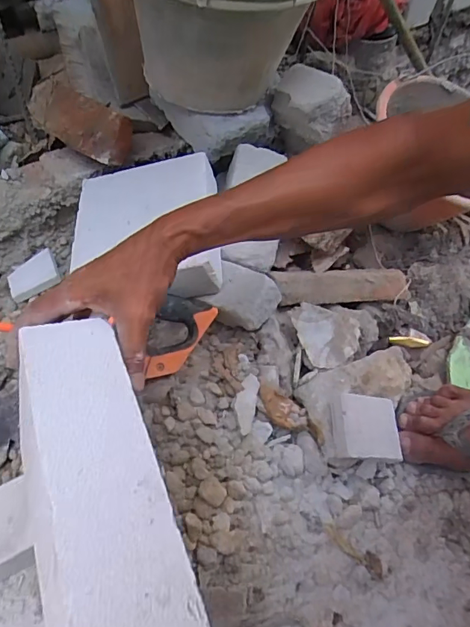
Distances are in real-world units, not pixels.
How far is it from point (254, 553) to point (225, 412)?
15.1cm

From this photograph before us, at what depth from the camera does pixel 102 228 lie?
66.3 centimetres

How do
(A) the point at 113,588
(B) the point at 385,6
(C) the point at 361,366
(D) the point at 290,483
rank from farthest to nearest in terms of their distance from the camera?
1. (B) the point at 385,6
2. (C) the point at 361,366
3. (D) the point at 290,483
4. (A) the point at 113,588

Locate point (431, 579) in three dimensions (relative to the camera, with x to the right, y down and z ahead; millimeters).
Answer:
(204, 275, 536)

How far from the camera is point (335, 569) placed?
0.532 metres

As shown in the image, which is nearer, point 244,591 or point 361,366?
point 244,591

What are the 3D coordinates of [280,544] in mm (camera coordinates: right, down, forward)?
(47, 248, 542)

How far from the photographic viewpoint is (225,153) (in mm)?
747

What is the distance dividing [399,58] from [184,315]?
0.737 meters

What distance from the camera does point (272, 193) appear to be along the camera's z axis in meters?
0.411

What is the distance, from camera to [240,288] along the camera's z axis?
656 millimetres

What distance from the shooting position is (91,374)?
36.4cm

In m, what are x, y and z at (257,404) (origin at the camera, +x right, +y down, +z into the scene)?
(0.028, 0.113, 0.614)

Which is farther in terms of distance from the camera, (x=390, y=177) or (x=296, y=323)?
(x=296, y=323)

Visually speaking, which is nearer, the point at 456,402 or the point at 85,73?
the point at 456,402

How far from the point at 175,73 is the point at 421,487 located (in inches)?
24.48

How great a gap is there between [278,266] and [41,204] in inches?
15.08

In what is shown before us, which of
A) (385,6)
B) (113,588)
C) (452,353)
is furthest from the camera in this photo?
(385,6)

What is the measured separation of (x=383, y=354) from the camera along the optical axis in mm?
638

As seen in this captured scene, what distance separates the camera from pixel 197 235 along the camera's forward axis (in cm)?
40.2

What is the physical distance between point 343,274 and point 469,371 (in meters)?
0.215

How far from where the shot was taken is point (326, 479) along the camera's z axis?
58.6 centimetres

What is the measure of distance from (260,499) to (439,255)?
0.500m
